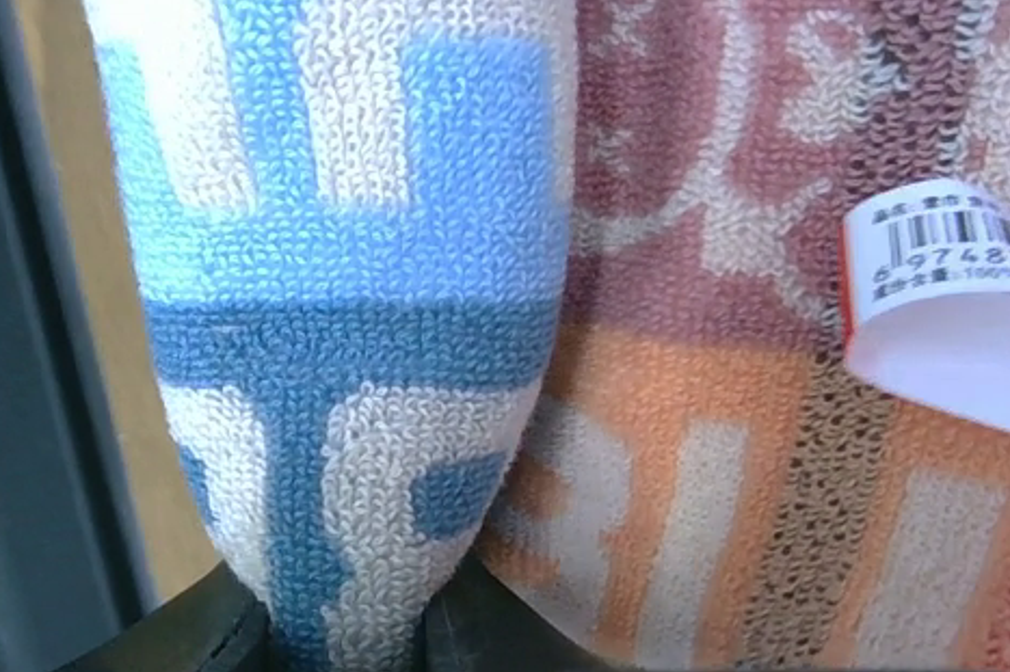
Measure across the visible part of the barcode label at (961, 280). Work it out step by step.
True size: about 2.5 cm
Edge pixels: (961, 182), (961, 415)
Size in the image = 415 - 182 = 233 px
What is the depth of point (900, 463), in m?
0.109
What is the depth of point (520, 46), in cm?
8.6
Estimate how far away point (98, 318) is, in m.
0.195
